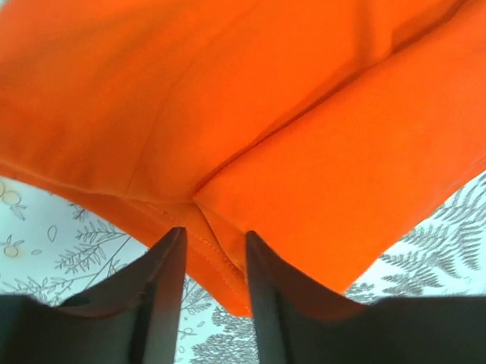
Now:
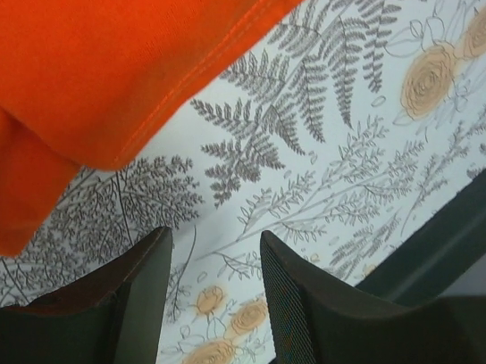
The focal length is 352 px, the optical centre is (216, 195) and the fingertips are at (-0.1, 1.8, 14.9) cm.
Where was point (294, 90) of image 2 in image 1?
[452, 242]
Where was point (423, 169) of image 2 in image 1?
out of view
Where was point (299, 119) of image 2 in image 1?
[457, 258]
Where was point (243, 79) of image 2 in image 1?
[413, 240]
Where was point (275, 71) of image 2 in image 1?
[437, 233]
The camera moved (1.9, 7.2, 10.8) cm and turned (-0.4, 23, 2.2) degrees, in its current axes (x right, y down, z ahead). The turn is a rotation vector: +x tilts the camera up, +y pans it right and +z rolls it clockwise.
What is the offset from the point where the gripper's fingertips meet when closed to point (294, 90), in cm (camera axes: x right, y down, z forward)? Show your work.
Match in image 1: (452, 242)
Lens distortion: small
Without the rotation = (452, 242) rotated by (0.4, -23, -2.2) degrees = (285, 227)
Parallax in y = 227 - 90 = 137 px
Pixels from centre = 227 - 195 = 32 px
Depth = (focal length × move down - pixels from centre × move ahead) / parallax = (352 × 7.2 - 32 × 10.8) / 137 = (2534.4 - 345.6) / 137 = 2188.8 / 137 = 16.0 cm
Right of the camera = (x - centre x) × depth / focal length = (294 - 216) × 16.0 / 352 = 3.5 cm
Down from the camera = (y - centre y) × depth / focal length = (90 - 195) × 16.0 / 352 = -4.8 cm
Offset = (right, down, depth) - fingertips = (3.5, -4.8, 16.0) - (-0.1, 1.8, 14.9) = (3.6, -6.6, 1.1) cm
Would the fingertips close on that exact spot? no
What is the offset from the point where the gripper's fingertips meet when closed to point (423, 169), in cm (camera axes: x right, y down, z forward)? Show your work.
Match in image 1: out of view, so can't triangulate
Depth ≈ 23.1 cm
Right of the camera = (x - centre x) × depth / focal length = (423 - 216) × 23.1 / 352 = 13.6 cm
Down from the camera = (y - centre y) × depth / focal length = (169 - 195) × 23.1 / 352 = -1.7 cm
Offset = (right, down, depth) - fingertips = (13.6, -1.7, 23.1) - (-0.1, 1.8, 14.9) = (13.7, -3.5, 8.2) cm
Would the fingertips close on that exact spot? no
